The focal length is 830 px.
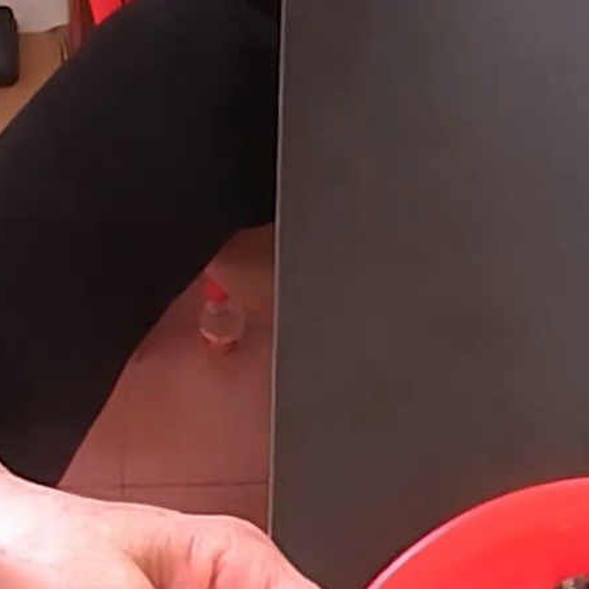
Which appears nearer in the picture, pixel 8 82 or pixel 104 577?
pixel 104 577

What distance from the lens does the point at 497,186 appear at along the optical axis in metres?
0.35

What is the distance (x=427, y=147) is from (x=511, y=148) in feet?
0.11

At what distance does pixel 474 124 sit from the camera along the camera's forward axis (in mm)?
360

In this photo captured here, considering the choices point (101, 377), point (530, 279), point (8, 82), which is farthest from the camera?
point (8, 82)

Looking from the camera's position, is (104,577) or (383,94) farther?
(383,94)

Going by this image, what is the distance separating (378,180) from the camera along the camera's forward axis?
35.3 cm

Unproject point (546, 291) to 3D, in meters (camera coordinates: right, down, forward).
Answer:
(0.099, -0.001, 0.336)

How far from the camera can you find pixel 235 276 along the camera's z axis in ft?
1.76

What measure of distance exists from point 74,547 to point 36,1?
60.4 centimetres

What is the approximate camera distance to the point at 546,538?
10.87 inches

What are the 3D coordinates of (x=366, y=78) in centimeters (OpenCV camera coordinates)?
(3.1, -9.5, 37.0)

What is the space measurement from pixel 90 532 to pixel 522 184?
228mm

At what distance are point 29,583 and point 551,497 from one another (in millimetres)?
167

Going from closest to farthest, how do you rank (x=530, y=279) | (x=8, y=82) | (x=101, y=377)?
(x=530, y=279) < (x=101, y=377) < (x=8, y=82)

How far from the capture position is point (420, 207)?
1.140 feet

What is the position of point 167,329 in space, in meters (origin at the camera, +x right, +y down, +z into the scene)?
(-0.162, 0.044, 1.044)

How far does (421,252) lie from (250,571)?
0.547ft

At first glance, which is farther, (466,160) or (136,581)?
(466,160)

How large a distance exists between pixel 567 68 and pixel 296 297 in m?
0.15

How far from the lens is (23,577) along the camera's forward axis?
0.668ft

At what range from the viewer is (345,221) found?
0.35 metres

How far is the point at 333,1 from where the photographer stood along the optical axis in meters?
0.39
